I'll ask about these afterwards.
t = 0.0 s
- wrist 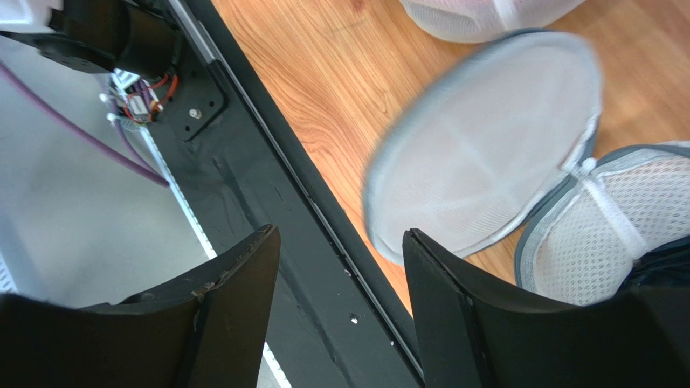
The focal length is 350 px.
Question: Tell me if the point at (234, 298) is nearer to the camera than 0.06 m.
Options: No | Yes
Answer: No

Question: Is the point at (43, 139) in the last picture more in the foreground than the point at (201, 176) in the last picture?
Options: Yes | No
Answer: No

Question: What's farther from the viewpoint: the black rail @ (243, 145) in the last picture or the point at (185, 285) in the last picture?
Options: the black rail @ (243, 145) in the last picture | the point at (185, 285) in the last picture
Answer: the black rail @ (243, 145) in the last picture

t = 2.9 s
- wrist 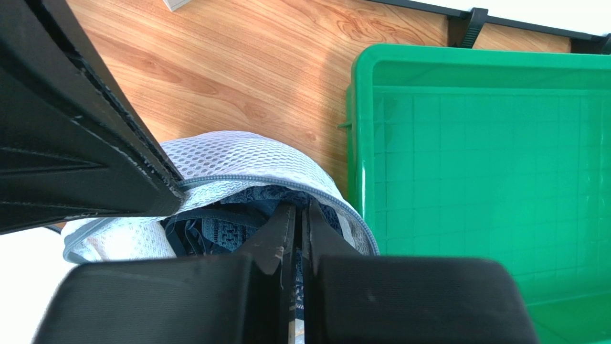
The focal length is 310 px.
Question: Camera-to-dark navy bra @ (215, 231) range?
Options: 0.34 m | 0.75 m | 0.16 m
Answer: 0.16 m

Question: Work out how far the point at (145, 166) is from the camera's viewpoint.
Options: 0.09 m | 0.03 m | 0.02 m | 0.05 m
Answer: 0.09 m

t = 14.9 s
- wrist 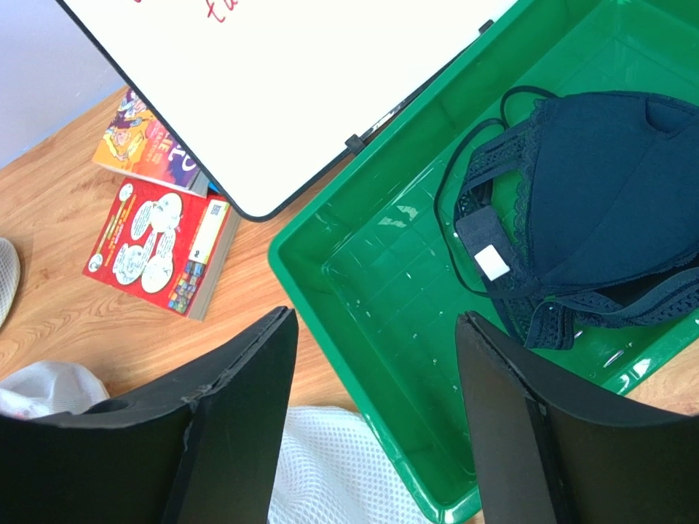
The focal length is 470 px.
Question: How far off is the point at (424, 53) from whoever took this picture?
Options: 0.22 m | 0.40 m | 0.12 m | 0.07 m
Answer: 0.40 m

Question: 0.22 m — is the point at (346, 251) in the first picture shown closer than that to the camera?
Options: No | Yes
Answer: No

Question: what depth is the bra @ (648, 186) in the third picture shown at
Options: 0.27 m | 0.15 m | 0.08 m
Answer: 0.27 m

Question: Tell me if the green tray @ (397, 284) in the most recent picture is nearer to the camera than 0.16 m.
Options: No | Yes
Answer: No

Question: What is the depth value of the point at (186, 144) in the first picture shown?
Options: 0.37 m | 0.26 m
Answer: 0.37 m

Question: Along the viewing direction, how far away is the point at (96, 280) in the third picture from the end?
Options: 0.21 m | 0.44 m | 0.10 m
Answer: 0.44 m

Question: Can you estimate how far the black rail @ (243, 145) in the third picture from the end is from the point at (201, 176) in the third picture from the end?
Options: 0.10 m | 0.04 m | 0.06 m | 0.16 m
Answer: 0.06 m

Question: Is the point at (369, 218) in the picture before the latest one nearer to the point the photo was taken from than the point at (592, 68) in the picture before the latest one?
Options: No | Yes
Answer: Yes

